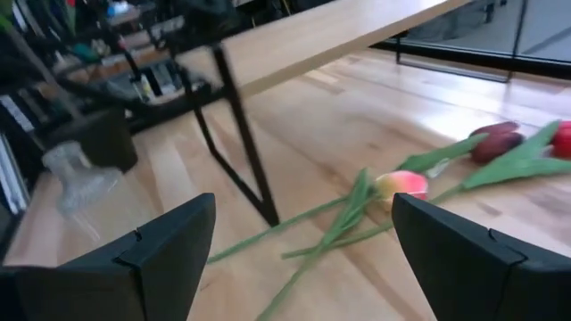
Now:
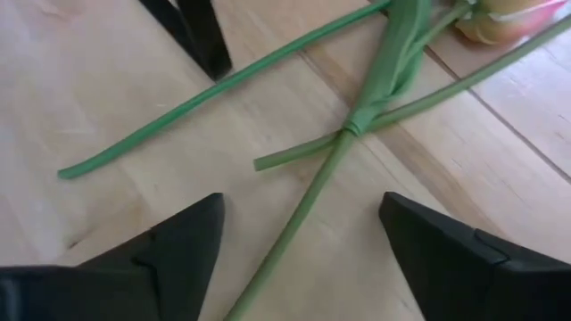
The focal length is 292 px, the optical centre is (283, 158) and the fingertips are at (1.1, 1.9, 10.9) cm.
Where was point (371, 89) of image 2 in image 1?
[336, 228]
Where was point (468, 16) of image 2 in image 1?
[378, 200]
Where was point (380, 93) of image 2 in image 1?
[337, 227]
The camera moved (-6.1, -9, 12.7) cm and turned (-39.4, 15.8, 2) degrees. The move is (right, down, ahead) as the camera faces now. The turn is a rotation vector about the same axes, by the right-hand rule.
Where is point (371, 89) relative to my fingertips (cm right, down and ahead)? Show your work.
Same point in image 1: (336, 228)
Lens distortion: small
With the camera's turn undone = (336, 228) rotated by (39.4, -15.8, -2) degrees = (251, 14)
Parallax in x = 251 - 371 = -120 px
Pixels from centre = 251 - 283 = -32 px
Depth = (focal length * move right - pixels from centre * move ahead) / parallax = (292 * (-6.1) - (-32) * 12.7) / (-120) = (-1781.2 - (-406.4)) / (-120) = -1374.8 / (-120) = 11.5 cm
Right of the camera = (x - centre x) * depth / focal length = (371 - 283) * 11.5 / 292 = 3.5 cm
Down from the camera = (y - centre y) * depth / focal length = (89 - 158) * 11.5 / 292 = -2.7 cm
From the fingertips = (right, down, depth) - fingertips = (3.5, -2.7, 11.5) - (1.1, 1.9, 10.9) = (2.4, -4.6, 0.6) cm
Between the fingers? no
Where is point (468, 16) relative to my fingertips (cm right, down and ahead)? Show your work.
Same point in image 1: (378, 200)
Lens distortion: small
With the camera's turn undone = (378, 200) rotated by (39.4, -15.8, -2) degrees = (297, -19)
Parallax in x = 297 - 468 = -171 px
Pixels from centre = 297 - 283 = 14 px
Depth = (focal length * move right - pixels from centre * move ahead) / parallax = (292 * (-6.1) - 14 * 12.7) / (-171) = (-1781.2 - 177.8) / (-171) = -1959 / (-171) = 11.5 cm
Right of the camera: about 7.4 cm
Down from the camera: about -5.7 cm
From the fingertips = (right, down, depth) - fingertips = (7.4, -5.7, 11.5) - (1.1, 1.9, 10.9) = (6.3, -7.6, 0.6) cm
Between the fingers? no
